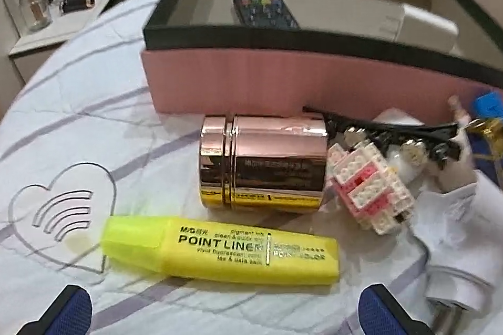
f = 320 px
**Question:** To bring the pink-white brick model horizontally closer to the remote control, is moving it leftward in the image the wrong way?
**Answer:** No.

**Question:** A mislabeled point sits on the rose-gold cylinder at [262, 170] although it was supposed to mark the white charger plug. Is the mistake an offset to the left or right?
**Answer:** Left.

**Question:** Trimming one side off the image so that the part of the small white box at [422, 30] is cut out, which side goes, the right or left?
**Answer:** Right.

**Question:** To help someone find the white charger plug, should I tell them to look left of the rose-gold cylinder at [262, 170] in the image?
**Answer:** No.

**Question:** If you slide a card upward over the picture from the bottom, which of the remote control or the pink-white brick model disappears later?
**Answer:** The remote control.

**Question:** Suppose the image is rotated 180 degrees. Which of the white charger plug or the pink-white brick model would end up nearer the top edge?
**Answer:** The white charger plug.

